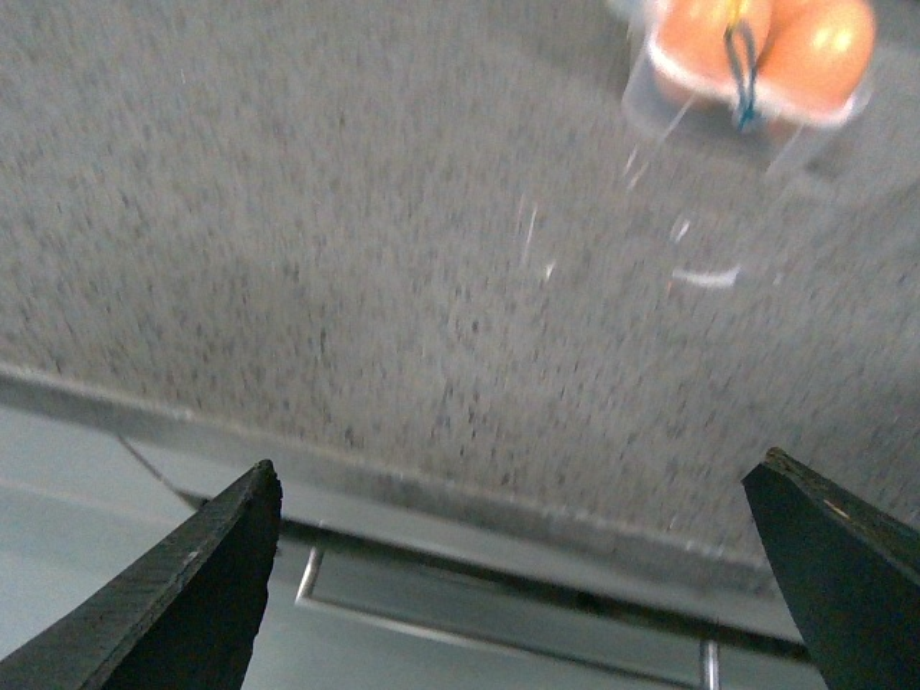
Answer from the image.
Is the tool tip left of the egg at (815, 61)? True or false?
true

Does the TCP fall short of the egg at (815, 61) after 30 centimetres along its heading? True or false?
false

